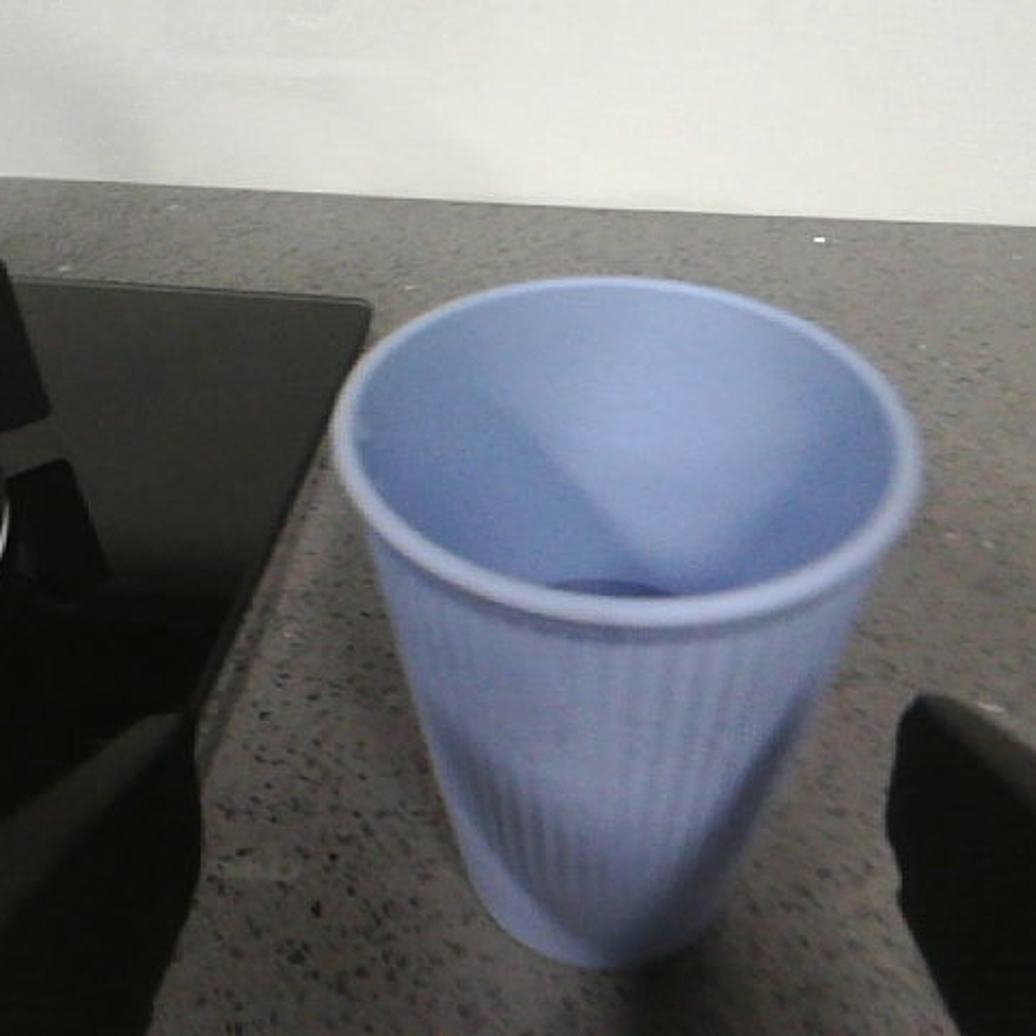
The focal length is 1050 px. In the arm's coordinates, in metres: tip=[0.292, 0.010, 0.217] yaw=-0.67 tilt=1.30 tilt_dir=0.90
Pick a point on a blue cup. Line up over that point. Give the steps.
Blue cup: at (620, 624)
Where the gripper would land: below the picture
Offset right in the picture ≈ 0.007 m
Offset up in the picture ≈ 0.017 m
Picture right, in the arm's axes = (cos(yaw), sin(yaw)) = (cos(-0.67), sin(-0.67)) = (0.784, -0.621)
Picture up, in the arm's axes = (-sin(yaw), cos(yaw)) = (0.621, 0.784)
Move = offset right * picture right + offset up * picture up = 0.007 * (0.784, -0.621) + 0.017 * (0.621, 0.784) = (0.016, 0.009) m
Target = tip + move = (0.292, 0.010) + (0.016, 0.009) = (0.308, 0.019) m
Distance to move = sqrt(0.016^2 + 0.009^2) = 0.018 m
Already lined up (within 0.02 m)? 0.018 < 0.02, so yes
